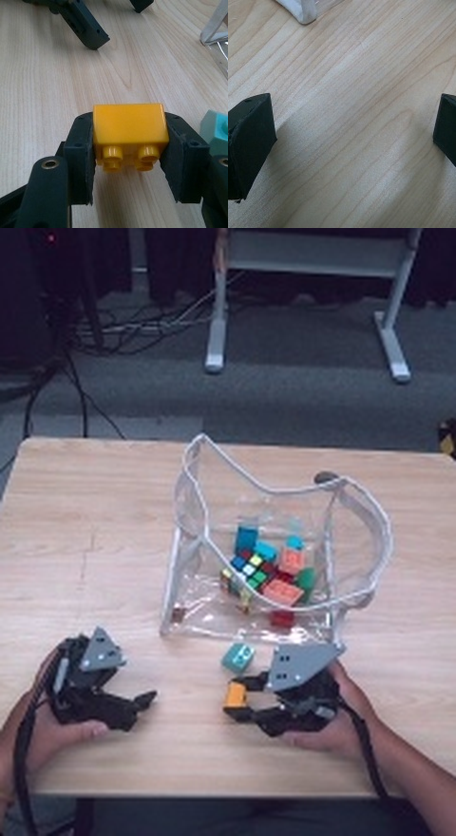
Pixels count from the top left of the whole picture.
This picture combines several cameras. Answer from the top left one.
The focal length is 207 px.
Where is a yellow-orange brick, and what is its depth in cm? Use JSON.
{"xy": [129, 130], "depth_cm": 8.6}
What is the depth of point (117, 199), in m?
0.113
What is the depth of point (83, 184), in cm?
7.3
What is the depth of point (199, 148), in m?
0.070
